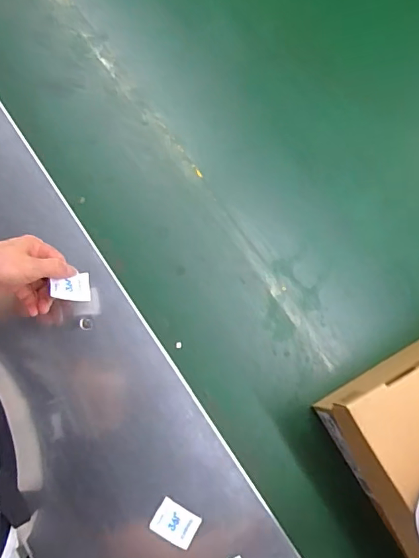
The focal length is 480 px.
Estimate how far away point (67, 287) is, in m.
0.52
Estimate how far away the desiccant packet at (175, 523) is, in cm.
51.2
